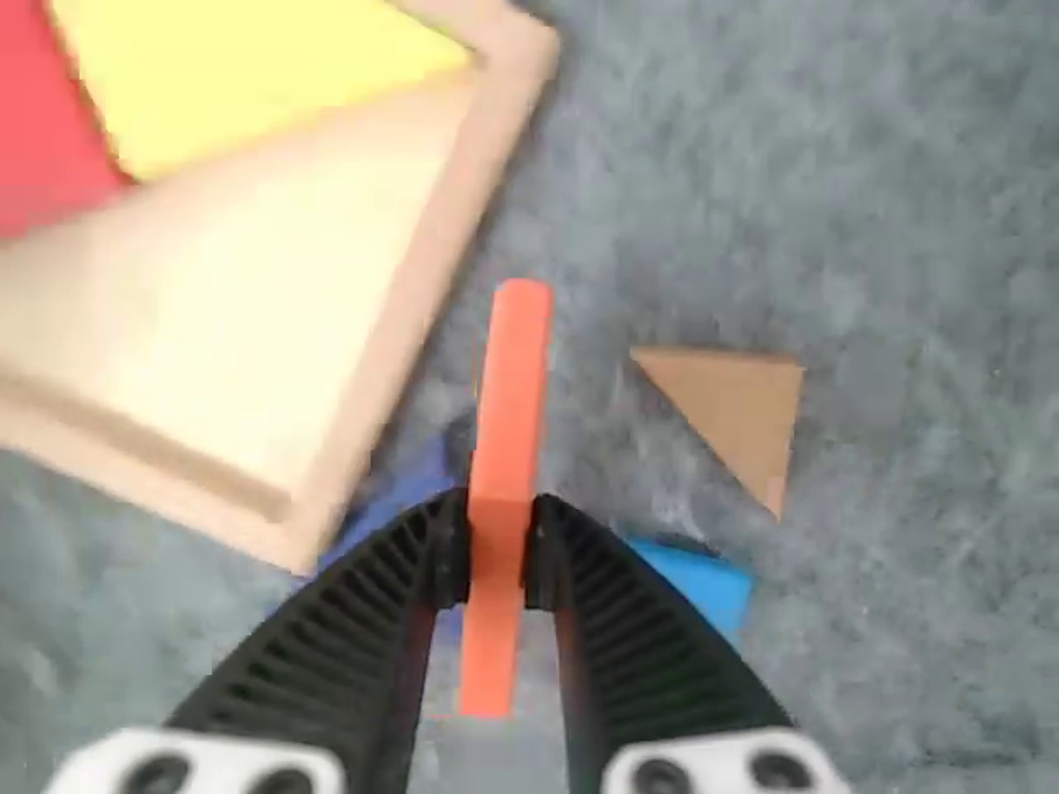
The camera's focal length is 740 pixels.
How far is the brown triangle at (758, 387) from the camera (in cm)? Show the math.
True span ≈ 2.4 cm
Opposite edges: (701, 437), (791, 359)
Apparent span = √((791 - 701)² + (437 - 359)²) = 119 px
Depth = focal length × true span / apparent span = 740 × 2.4 / 119 = 14.9 cm
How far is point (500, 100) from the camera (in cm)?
13.7
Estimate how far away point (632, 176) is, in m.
0.150
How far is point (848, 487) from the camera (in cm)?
16.8
